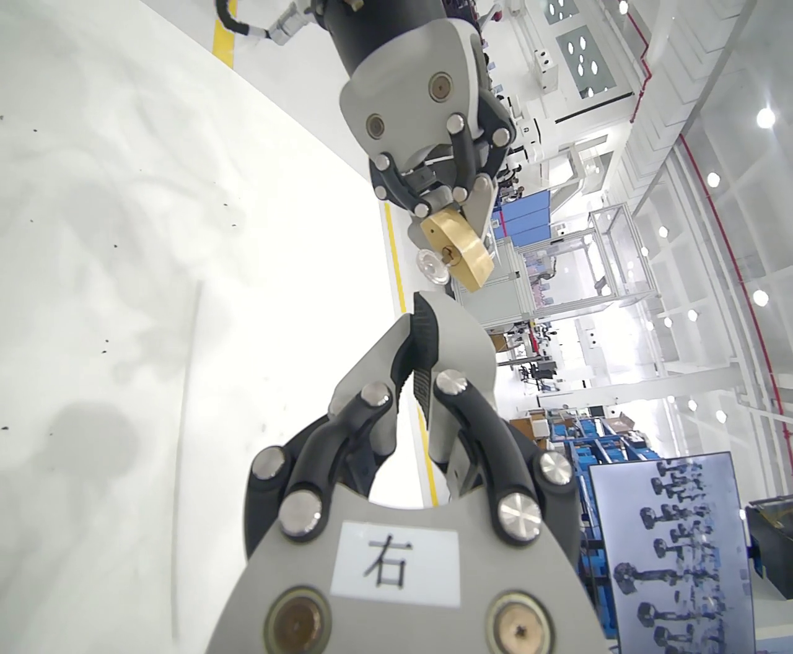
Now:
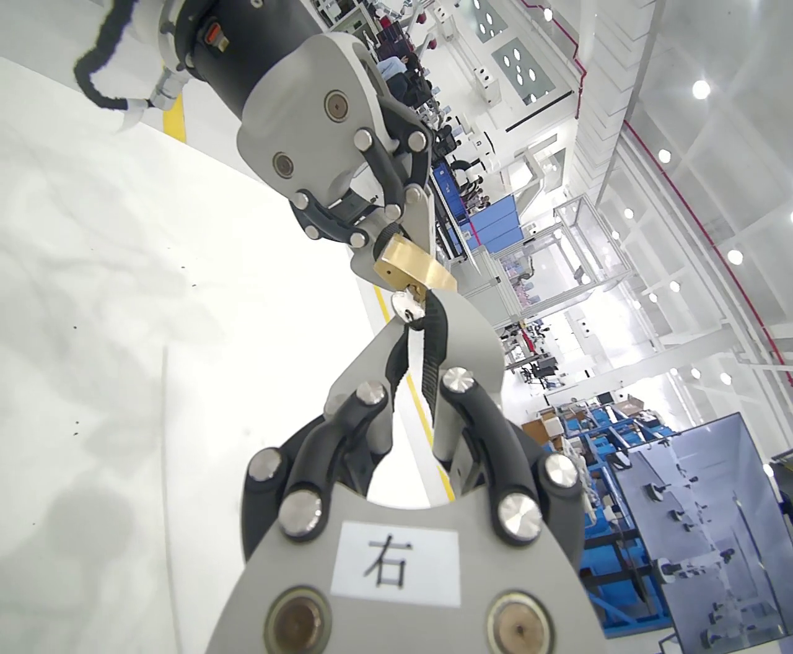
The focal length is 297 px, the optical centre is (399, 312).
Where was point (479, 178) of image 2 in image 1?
[519, 167]
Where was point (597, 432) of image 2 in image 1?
[582, 442]
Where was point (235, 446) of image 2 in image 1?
[254, 391]
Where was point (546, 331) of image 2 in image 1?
[553, 334]
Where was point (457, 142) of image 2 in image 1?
hidden
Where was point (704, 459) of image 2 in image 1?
[685, 489]
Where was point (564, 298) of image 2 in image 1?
[579, 305]
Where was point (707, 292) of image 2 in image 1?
[723, 326]
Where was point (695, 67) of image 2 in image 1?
[764, 93]
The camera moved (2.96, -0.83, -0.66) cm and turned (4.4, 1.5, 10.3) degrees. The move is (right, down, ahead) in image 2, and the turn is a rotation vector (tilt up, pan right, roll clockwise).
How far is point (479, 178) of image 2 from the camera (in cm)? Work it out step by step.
Same point in image 1: (519, 167)
Lens distortion: small
Without the rotation = (519, 167) rotated by (-4.4, -1.5, -10.3) degrees = (481, 178)
Parallax in x = 481 - 479 = 2 px, too small to triangulate
Depth ≈ 396.0 cm
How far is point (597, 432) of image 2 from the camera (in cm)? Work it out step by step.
Same point in image 1: (582, 442)
Lens distortion: small
Without the rotation = (582, 442) rotated by (-4.4, -1.5, -10.3) degrees = (600, 432)
Parallax in x = 600 - 597 = 3 px, too small to triangulate
Depth ≈ 454.5 cm
